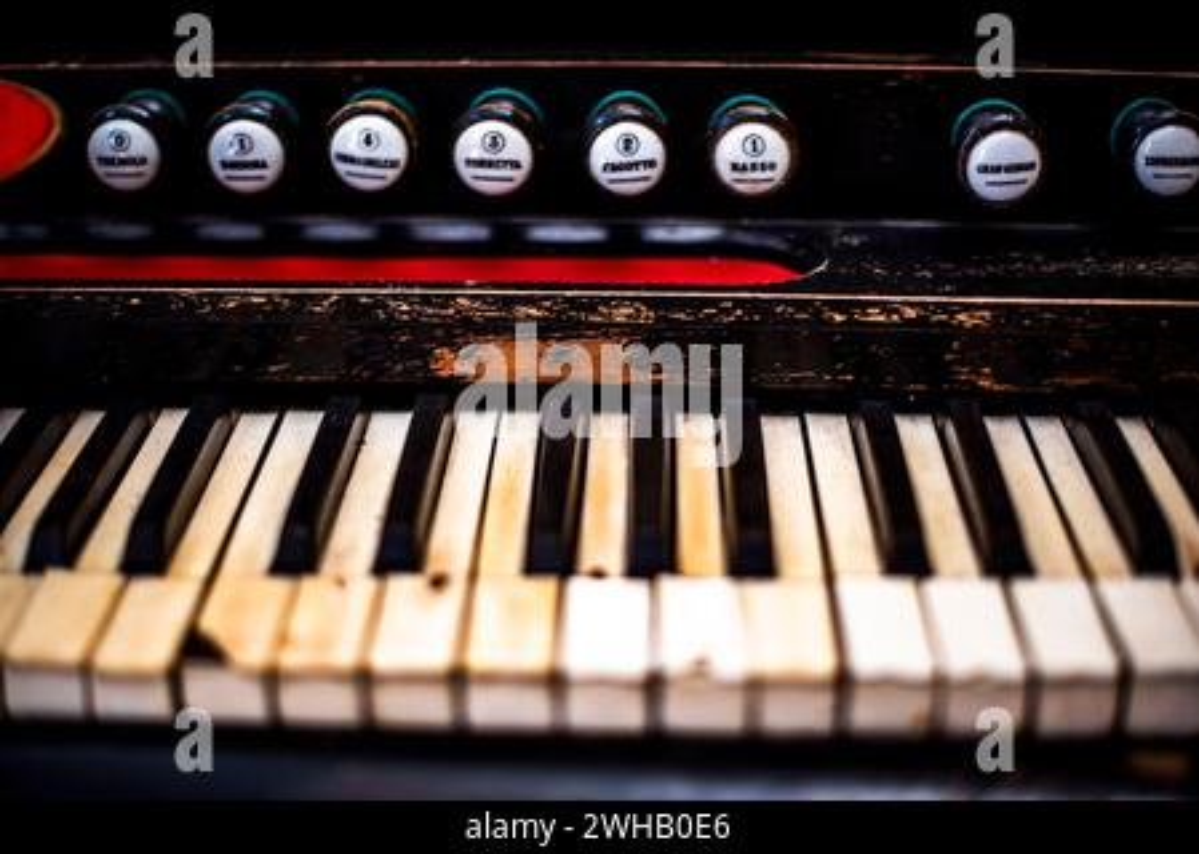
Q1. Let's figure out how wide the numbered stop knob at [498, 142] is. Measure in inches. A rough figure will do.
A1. Somewhere near 1 in.

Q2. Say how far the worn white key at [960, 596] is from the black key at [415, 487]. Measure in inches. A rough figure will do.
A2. Approximately 6 in.

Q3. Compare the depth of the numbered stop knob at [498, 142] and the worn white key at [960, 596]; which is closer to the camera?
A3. the worn white key

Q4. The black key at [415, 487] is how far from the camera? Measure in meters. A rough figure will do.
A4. 0.50 m from the camera.

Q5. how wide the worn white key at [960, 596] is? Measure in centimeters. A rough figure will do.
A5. Probably around 2 cm.

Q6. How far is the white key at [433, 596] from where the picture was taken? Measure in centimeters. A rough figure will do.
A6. About 47 cm.

